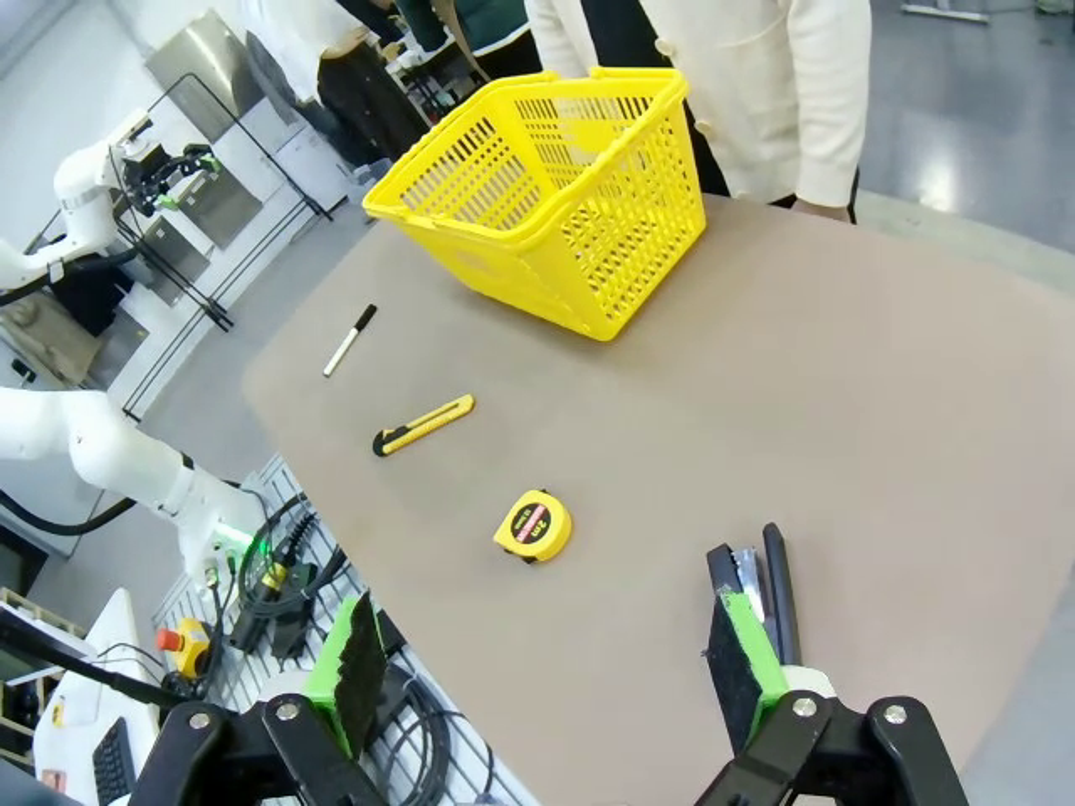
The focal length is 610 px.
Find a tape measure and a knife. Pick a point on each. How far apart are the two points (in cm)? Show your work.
Tape measure: pixel (533, 526), depth ~ 51.9 cm
Knife: pixel (420, 423), depth ~ 69.7 cm
Difference across the image ~ 15.7 cm
Depth difference = 69.7 - 51.9 = 17.8 cm
Distance = sqrt(difference across the image**2 + depth difference**2) = sqrt(15.7**2 + 17.8**2) = 23.7 cm
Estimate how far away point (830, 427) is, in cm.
45.0
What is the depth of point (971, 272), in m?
0.443
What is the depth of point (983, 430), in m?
0.376
